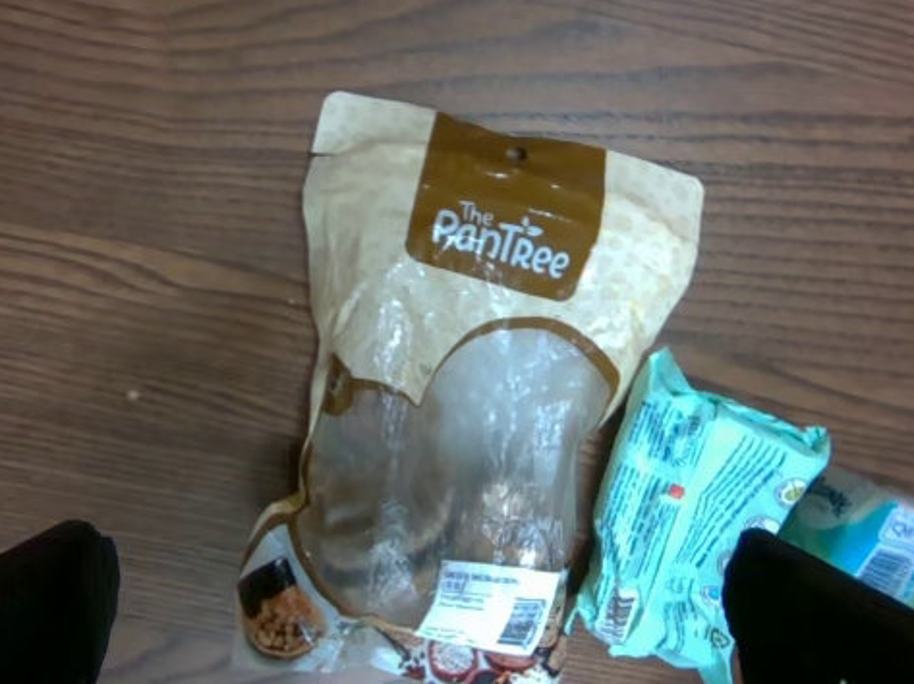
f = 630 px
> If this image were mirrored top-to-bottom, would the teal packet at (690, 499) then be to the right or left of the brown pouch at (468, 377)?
Right
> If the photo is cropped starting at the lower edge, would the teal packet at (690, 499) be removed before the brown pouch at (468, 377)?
Yes
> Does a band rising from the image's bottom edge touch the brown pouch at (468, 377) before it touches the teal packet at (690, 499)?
No
